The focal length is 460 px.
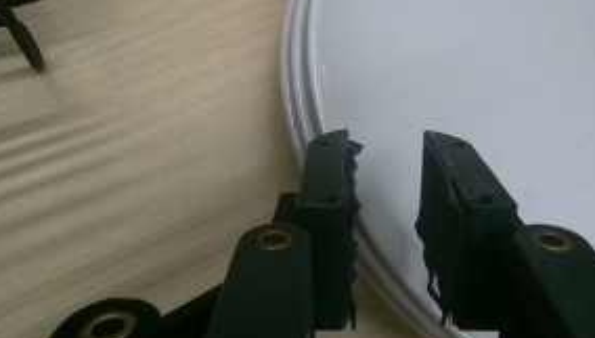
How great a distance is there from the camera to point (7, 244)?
0.12 metres

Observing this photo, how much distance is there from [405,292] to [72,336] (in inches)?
2.67

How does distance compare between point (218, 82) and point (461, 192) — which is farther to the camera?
point (218, 82)

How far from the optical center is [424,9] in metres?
0.16

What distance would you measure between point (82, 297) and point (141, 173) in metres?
0.04

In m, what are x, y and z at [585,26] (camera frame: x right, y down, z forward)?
(0.114, -0.057, 0.166)

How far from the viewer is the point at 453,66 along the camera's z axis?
0.15 metres

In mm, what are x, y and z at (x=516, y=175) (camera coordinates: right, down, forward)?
(70, 2, 138)

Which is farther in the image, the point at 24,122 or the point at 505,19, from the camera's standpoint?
the point at 505,19

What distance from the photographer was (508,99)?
0.502ft

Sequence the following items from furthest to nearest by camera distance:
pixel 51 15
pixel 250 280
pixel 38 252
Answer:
pixel 51 15, pixel 38 252, pixel 250 280

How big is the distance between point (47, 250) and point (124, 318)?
0.07 m

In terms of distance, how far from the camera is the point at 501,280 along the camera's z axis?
0.07m

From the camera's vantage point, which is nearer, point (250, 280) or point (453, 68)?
point (250, 280)

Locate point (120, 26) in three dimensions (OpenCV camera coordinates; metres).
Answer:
(-0.056, -0.046, 0.151)

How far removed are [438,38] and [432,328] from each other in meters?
0.10

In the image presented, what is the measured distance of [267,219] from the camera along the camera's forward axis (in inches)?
5.38

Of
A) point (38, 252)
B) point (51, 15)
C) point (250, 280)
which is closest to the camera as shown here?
point (250, 280)

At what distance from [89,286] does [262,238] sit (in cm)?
7.2

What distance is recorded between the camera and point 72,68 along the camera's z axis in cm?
14.3

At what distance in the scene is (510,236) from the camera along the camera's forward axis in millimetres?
72

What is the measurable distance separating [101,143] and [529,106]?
140mm

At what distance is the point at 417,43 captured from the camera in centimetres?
15.3
